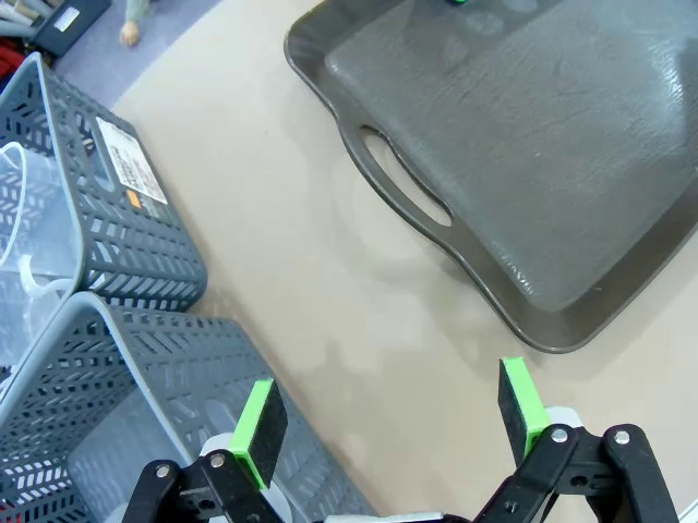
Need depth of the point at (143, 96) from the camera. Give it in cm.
approximately 32.3cm
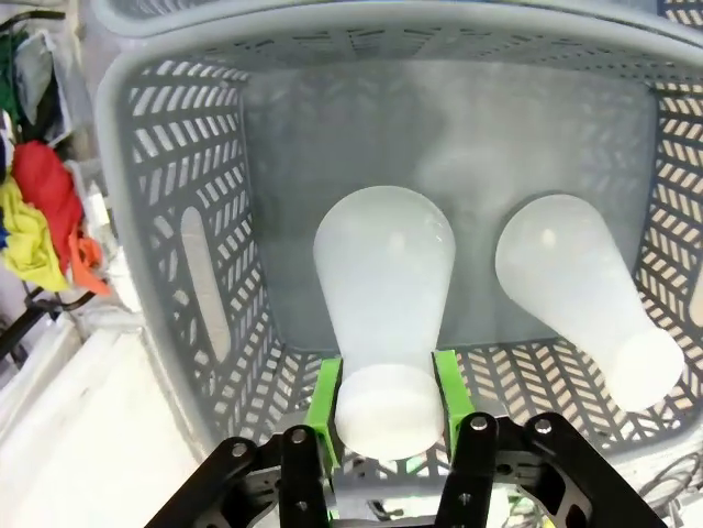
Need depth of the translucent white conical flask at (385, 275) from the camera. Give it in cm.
approximately 17.6cm
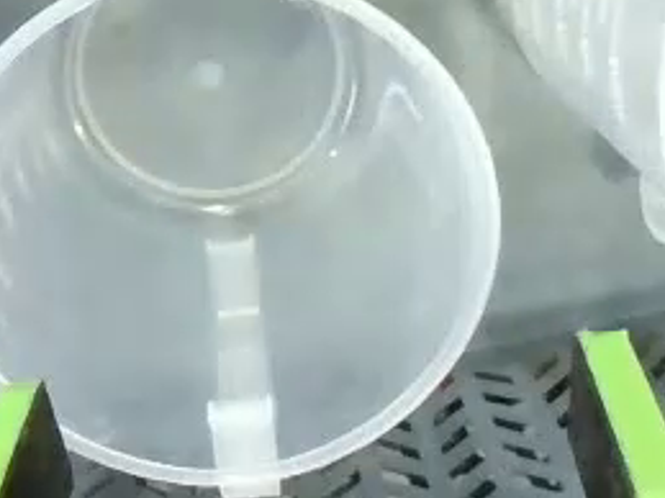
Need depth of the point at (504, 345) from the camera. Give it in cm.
approximately 30.2cm
